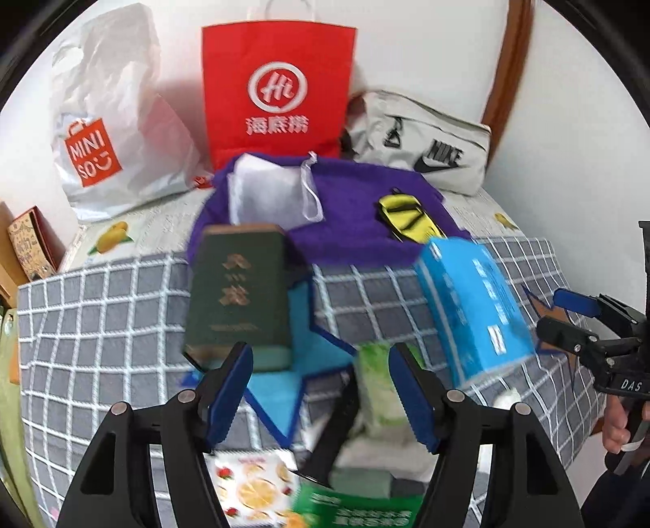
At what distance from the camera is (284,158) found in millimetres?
371

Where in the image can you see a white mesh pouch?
(268, 191)

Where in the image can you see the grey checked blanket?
(102,317)

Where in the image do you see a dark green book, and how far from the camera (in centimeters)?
(240, 293), 17.3 centimeters

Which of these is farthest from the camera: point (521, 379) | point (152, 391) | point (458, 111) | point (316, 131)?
point (458, 111)

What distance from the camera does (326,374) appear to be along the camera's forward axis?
20.4 centimetres

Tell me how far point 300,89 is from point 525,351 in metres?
0.44

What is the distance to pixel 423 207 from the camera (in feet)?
1.21

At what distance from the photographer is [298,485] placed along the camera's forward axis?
0.14m

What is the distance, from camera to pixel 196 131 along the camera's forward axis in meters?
0.34

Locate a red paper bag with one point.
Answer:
(276, 89)

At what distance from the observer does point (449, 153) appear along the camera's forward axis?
39.1cm

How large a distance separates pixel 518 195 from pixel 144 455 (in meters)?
0.83

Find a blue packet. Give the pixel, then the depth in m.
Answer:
[471, 301], 0.202 m

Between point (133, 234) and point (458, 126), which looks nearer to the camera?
point (133, 234)

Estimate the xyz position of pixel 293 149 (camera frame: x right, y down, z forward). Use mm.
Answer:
(-46, -223, 374)

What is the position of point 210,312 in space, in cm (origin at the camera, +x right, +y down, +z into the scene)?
(-7.7, 2.1, 16.1)

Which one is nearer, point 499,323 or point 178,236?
point 499,323

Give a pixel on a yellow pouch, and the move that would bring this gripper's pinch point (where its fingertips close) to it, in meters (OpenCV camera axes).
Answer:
[406, 217], offset (0.119, -0.125, 0.193)

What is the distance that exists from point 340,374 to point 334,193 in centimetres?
27.4

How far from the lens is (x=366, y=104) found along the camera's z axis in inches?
14.17

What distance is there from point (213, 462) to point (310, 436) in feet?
0.26

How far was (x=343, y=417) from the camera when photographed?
168 millimetres
